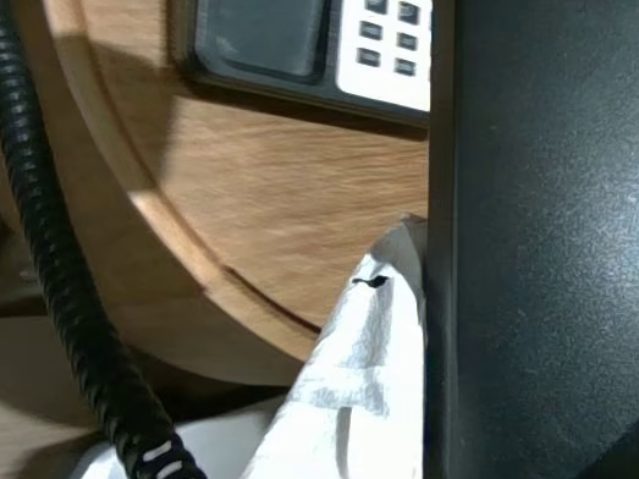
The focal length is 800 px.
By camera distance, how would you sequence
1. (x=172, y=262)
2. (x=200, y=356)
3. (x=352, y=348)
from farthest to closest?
1. (x=200, y=356)
2. (x=172, y=262)
3. (x=352, y=348)

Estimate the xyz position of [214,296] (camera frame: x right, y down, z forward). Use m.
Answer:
(-0.044, 0.025, 0.364)

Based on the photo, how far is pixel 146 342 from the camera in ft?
1.35

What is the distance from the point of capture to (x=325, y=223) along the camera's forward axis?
40.6 cm

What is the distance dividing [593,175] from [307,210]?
0.31 metres

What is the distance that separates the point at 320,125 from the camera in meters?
0.41

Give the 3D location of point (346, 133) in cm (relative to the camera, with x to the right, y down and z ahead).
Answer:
(1.6, -5.5, 41.9)

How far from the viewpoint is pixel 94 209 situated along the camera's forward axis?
0.36 m

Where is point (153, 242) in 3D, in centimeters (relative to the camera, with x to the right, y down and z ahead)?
(-6.7, 0.2, 35.4)

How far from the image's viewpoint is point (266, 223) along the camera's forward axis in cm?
38.6

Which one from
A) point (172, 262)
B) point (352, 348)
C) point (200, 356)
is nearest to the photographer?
point (352, 348)

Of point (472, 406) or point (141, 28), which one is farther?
point (141, 28)

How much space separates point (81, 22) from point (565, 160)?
0.972ft

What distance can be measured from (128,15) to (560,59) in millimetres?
296

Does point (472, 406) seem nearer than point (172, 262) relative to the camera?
Yes

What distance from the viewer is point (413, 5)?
398 mm

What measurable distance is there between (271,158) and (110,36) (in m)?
0.09

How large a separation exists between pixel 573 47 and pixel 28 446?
91.9 centimetres

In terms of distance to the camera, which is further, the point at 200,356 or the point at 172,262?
the point at 200,356

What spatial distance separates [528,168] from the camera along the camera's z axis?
91mm

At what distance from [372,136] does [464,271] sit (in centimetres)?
34.4

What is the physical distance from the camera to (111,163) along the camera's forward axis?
1.125 ft

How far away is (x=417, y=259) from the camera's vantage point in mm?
102
